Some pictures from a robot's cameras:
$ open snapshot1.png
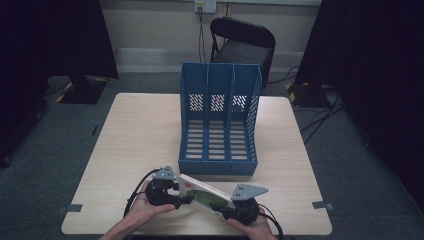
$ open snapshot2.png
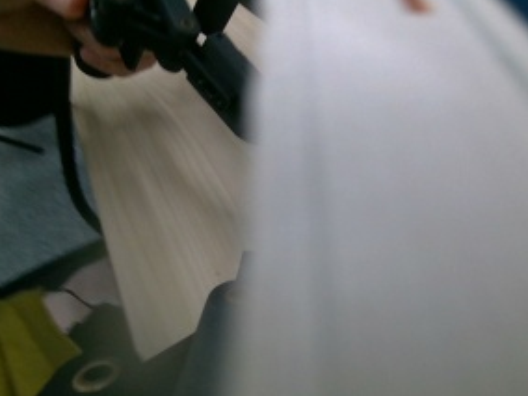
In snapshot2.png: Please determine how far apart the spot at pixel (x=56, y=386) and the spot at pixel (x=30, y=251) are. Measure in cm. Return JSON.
{"value_cm": 140.2}
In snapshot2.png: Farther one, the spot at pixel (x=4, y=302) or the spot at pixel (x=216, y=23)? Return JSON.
{"value": "spot at pixel (x=4, y=302)"}
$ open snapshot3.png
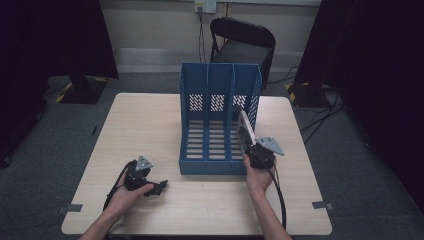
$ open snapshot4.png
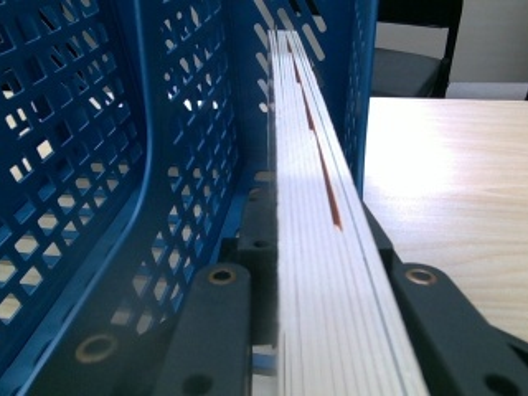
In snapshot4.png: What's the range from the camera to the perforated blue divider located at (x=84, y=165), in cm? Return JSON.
{"value_cm": 23.7}
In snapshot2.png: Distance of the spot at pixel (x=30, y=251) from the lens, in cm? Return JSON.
{"value_cm": 127.6}
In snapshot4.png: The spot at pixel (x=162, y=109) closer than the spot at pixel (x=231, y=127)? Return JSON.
{"value": true}
